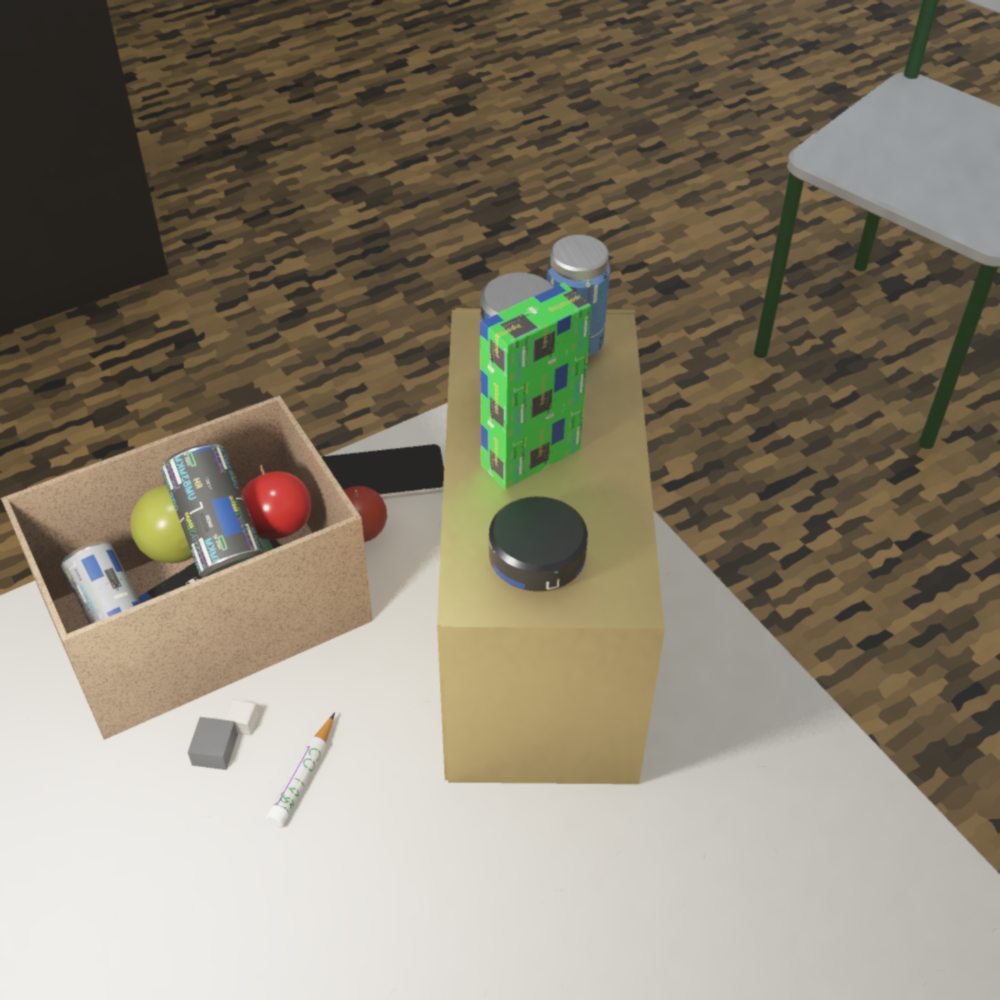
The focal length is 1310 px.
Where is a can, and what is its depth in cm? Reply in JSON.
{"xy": [537, 543], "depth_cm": 111.2}
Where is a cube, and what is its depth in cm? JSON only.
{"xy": [243, 716], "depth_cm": 130.8}
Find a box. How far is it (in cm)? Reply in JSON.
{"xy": [533, 383], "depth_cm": 112.4}
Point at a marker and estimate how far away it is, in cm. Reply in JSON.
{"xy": [299, 775], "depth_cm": 127.2}
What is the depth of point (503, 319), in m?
1.092
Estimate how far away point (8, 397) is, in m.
2.567
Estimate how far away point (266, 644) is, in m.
1.349
